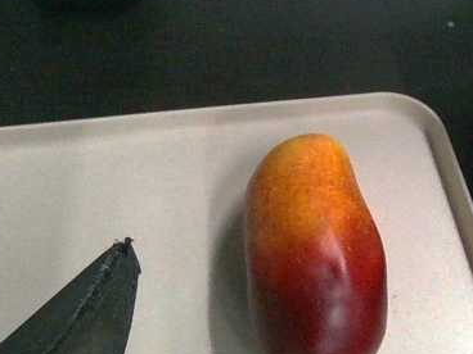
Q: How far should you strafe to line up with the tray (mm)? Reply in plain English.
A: Should be 170 millimeters left.
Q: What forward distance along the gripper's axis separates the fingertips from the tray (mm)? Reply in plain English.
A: Approx. 154 millimeters.
